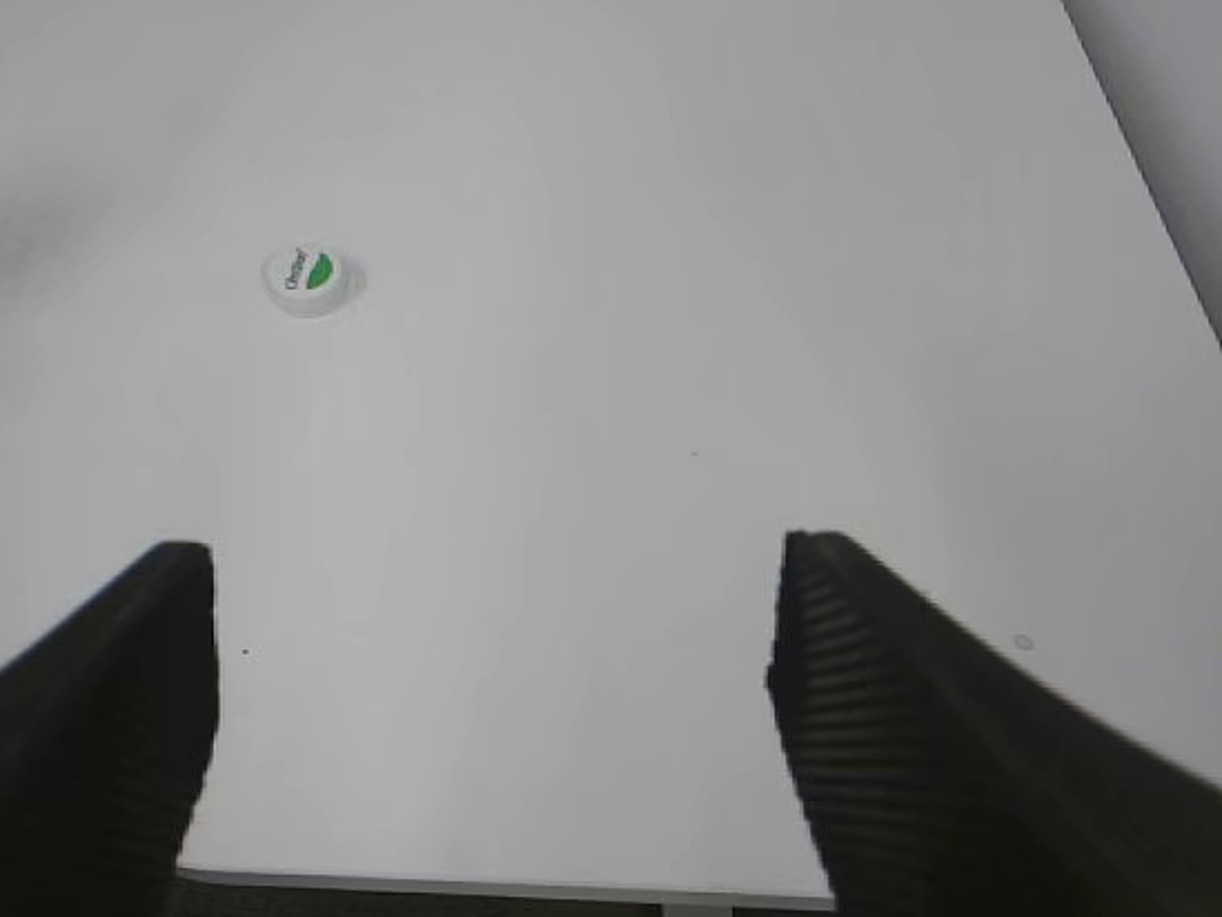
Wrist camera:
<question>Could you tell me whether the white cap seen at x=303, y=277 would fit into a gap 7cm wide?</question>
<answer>Yes.</answer>
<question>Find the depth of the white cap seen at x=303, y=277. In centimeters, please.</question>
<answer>Roughly 44.1cm.</answer>
